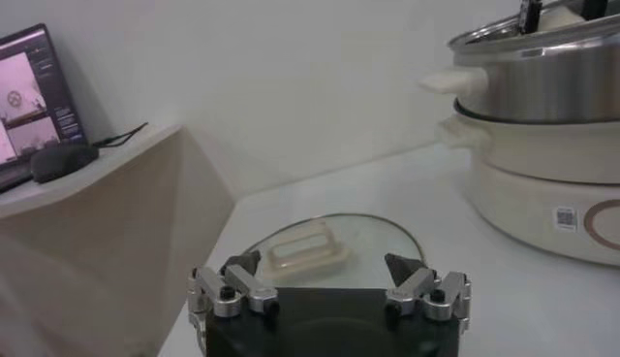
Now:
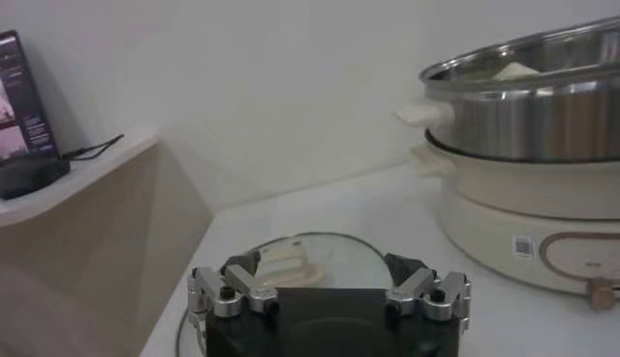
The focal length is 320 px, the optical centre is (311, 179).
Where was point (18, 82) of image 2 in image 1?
[49, 74]
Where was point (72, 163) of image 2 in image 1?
[100, 150]
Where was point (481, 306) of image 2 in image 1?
[518, 281]
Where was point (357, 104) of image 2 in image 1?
[380, 83]
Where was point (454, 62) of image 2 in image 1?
[485, 31]
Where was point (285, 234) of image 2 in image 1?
[310, 216]
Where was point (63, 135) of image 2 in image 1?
[91, 125]
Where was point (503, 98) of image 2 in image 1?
[543, 55]
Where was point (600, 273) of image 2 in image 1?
out of view
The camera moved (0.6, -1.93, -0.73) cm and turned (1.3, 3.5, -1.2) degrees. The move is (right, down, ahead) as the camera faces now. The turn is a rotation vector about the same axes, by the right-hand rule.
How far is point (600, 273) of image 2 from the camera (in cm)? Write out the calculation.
Same point in image 1: out of view, so can't triangulate
Depth ≈ 27.9 cm
